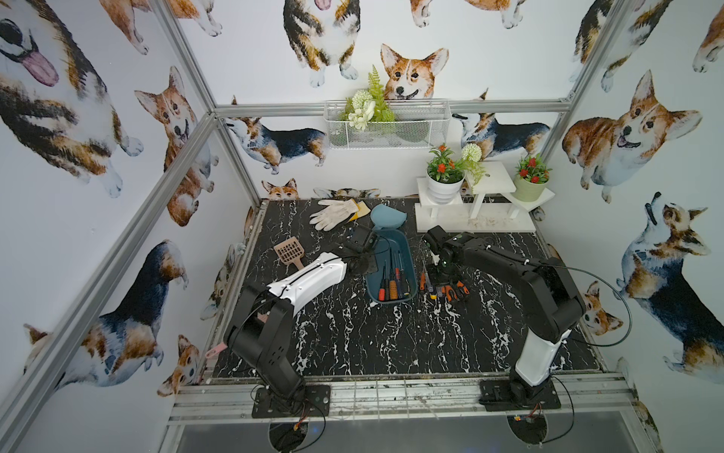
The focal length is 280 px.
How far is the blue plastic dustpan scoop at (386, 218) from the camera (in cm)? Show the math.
Real size ≈ 14.4 cm
Edge pixels: (370, 212), (402, 224)
Size in pixels = √((402 - 370)² + (224 - 212)²) = 34 px
Distance from the camera = focal length · real size / size in pixels = 280 · 14.4 / 34 = 118.6 cm
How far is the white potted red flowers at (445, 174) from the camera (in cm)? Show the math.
Real size ≈ 20.3 cm
Edge pixels: (445, 145), (445, 204)
Size in pixels = 204 - 145 = 59 px
Distance from the camera = focal length · real size / size in pixels = 280 · 20.3 / 59 = 96.3 cm
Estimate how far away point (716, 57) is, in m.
0.564
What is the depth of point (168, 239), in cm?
73.8
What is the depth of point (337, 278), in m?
0.615
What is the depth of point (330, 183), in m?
1.232
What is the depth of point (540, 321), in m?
0.505
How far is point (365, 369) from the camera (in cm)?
80.7
